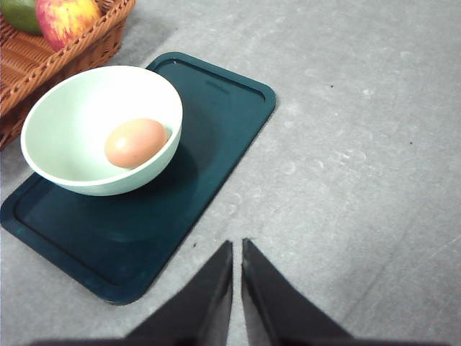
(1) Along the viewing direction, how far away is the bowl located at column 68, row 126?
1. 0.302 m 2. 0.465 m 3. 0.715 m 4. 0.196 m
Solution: 1
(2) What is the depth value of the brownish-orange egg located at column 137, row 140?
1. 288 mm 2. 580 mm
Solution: 1
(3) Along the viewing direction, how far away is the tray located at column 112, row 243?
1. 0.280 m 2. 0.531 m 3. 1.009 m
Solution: 1
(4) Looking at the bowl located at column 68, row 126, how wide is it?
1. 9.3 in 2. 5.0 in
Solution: 2
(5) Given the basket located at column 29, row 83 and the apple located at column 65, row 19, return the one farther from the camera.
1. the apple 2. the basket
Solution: 1
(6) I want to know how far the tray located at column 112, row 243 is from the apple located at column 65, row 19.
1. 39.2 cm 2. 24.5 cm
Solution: 2
